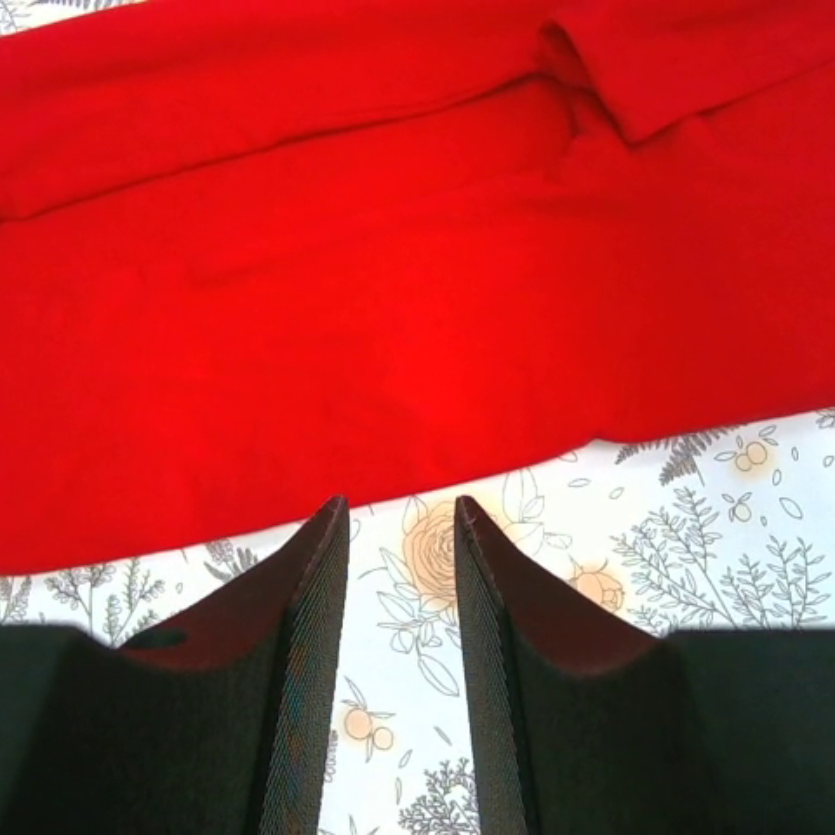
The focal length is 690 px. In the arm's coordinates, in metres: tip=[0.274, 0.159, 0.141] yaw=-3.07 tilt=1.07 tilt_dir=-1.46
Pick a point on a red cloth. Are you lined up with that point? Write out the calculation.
Red cloth: at (202, 268)
Going straight down, the gripper lands at: (426, 535)
Offset right in the picture ≈ -0.096 m
Offset up in the picture ≈ 0.113 m
Picture right, in the arm's axes = (cos(yaw), sin(yaw)) = (cos(-3.07), sin(-3.07)) = (-0.997, -0.072)
Picture up, in the arm's axes = (-sin(yaw), cos(yaw)) = (0.072, -0.997)
Move = offset right × picture right + offset up × picture up = -0.096 × (-0.997, -0.072) + 0.113 × (0.072, -0.997) = (0.104, -0.106) m
Goal = tip + move = (0.274, 0.159) + (0.104, -0.106) = (0.378, 0.053) m
Distance to move = √(0.104² + (-0.106)²) = 0.148 m
Lined up (within 0.02 m)? 0.148 ≥ 0.02, so no
